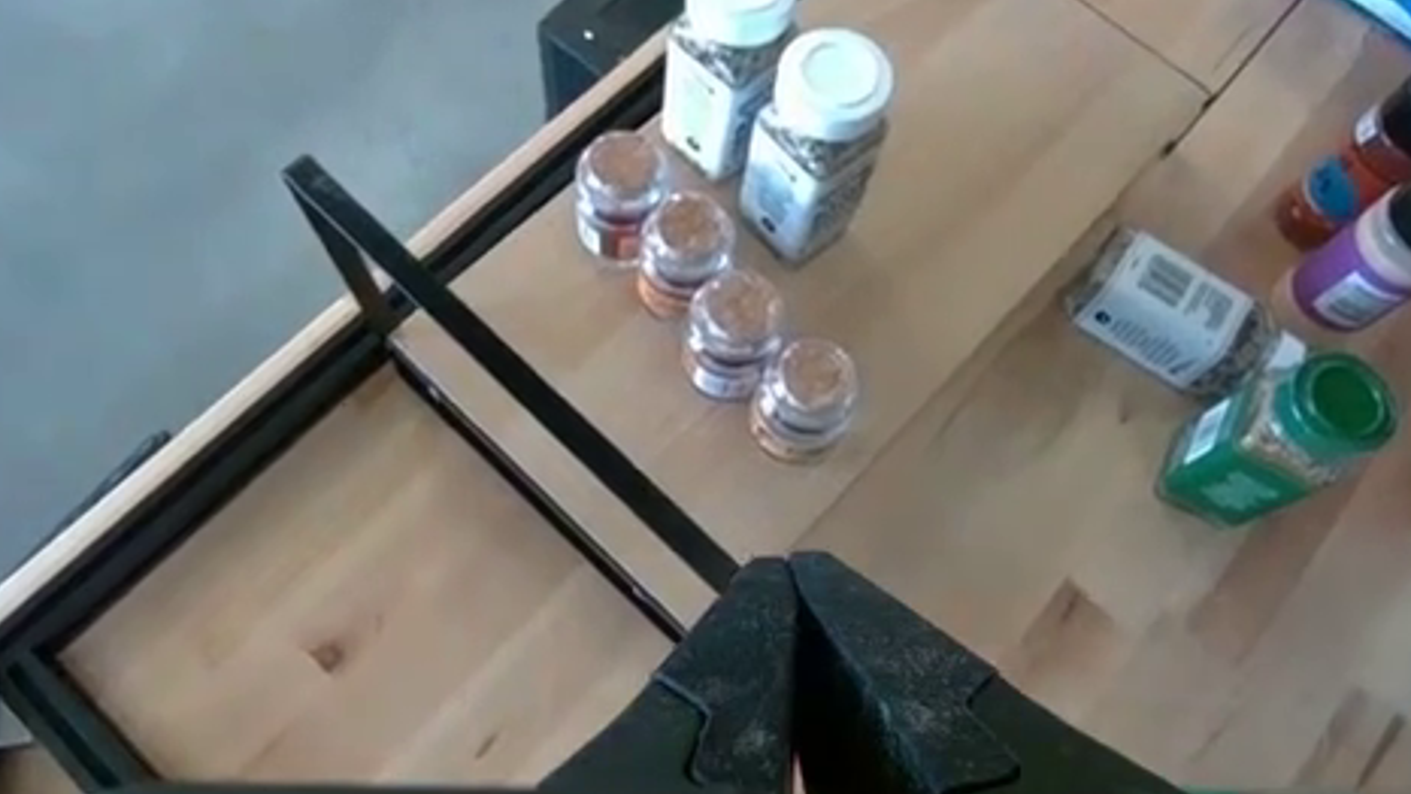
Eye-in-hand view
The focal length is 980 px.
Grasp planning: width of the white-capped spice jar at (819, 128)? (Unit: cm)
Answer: About 5.0 centimeters across.
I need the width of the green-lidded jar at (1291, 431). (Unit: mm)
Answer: About 54 millimeters.
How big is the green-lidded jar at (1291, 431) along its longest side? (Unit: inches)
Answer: Around 4.4 inches long.
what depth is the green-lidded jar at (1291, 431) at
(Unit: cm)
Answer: About 39.9 centimeters from the camera.
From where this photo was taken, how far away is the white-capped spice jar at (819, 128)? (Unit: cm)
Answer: About 38.0 centimeters from the camera.
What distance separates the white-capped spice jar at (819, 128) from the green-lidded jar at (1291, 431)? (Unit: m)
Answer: ~0.230 meters
